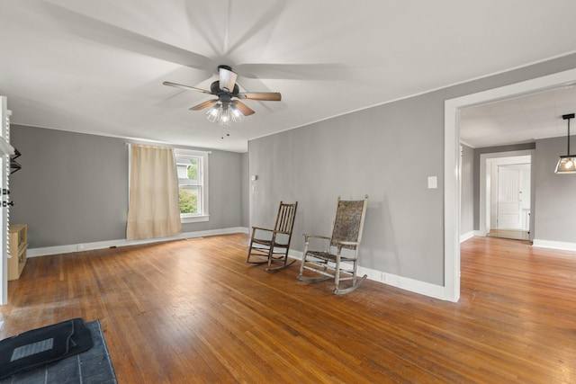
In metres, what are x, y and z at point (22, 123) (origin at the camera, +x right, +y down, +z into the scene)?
(-4.51, -1.16, 4.34)

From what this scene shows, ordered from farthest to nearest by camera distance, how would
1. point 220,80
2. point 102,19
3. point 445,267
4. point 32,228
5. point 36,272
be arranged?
point 32,228 → point 36,272 → point 445,267 → point 220,80 → point 102,19

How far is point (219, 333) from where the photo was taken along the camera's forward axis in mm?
2127

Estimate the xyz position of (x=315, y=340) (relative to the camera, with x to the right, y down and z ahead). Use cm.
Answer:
(22, 117, 202)

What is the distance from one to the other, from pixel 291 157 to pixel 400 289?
107 inches

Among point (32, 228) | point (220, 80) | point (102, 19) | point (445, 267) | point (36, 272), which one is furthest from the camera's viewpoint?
point (32, 228)

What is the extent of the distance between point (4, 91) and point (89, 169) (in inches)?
94.8

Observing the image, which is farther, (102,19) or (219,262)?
(219,262)

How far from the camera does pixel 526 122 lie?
4238 millimetres

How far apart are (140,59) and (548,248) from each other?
24.9 feet

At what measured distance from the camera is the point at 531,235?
5766 millimetres

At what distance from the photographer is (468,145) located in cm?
629

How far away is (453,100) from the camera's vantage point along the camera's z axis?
273 cm

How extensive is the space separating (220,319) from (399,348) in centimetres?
152

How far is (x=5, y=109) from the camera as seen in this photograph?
2654 mm

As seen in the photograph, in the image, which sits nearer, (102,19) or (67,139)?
(102,19)

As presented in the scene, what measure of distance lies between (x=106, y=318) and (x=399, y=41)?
348 centimetres

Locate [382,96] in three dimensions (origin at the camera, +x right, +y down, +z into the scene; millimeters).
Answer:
(1154, -1160, 3104)

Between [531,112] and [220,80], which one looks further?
[531,112]

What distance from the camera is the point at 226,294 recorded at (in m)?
2.92

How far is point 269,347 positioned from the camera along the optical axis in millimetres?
1927

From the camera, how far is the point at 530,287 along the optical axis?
3111 mm

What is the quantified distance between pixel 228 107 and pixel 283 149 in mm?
2414
